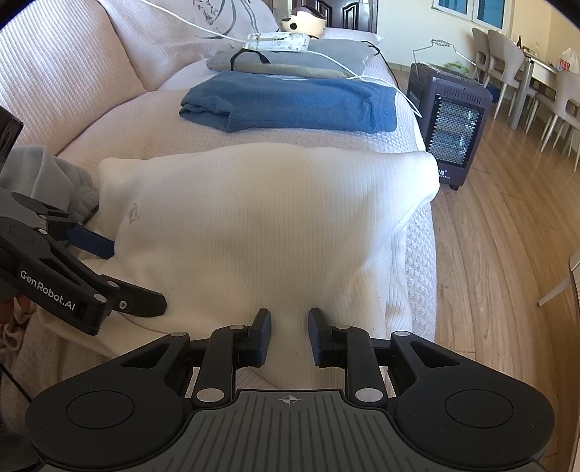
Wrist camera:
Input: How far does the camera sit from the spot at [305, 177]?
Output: 141 millimeters
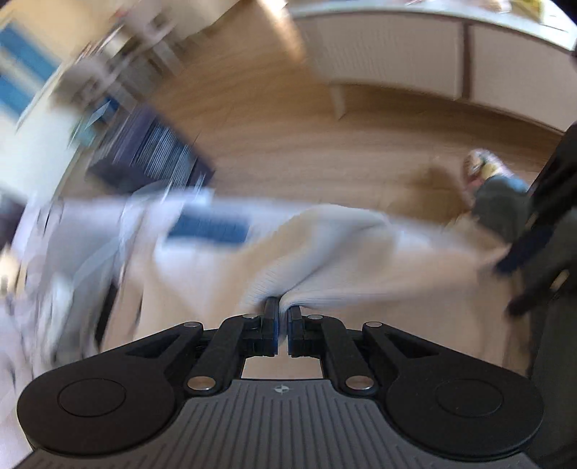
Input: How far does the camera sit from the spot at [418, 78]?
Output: 527 millimeters
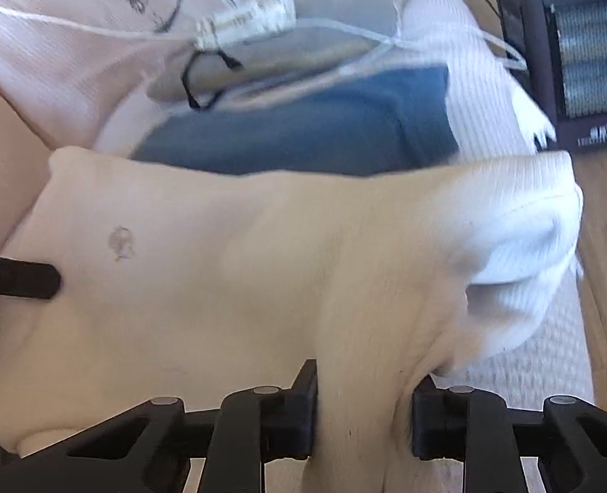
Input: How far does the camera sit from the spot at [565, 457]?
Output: 57 millimeters
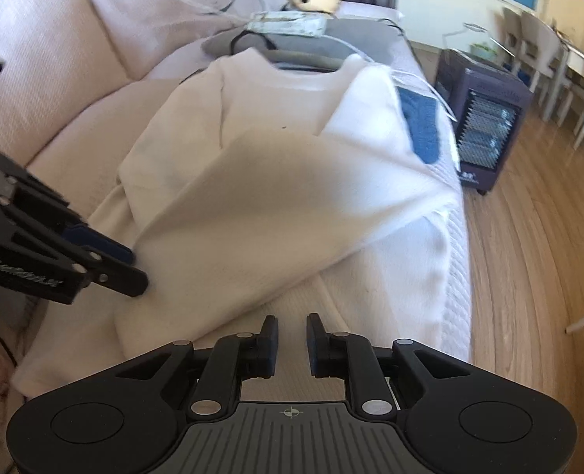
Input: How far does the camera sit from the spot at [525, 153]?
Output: 1075 millimeters
